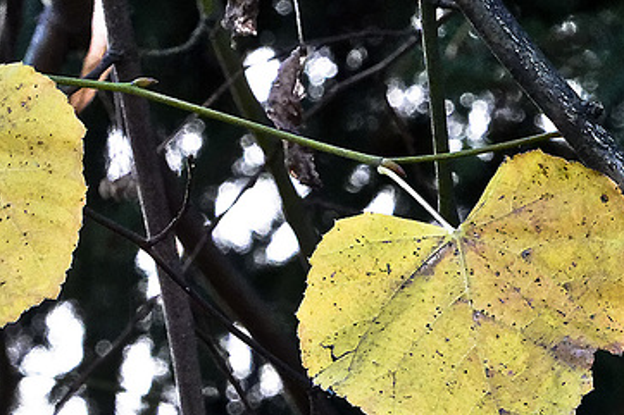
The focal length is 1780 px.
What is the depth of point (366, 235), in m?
0.327
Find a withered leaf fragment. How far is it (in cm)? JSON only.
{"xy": [292, 116], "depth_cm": 41.4}
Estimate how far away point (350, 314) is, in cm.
32.4
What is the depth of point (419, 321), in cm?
32.3
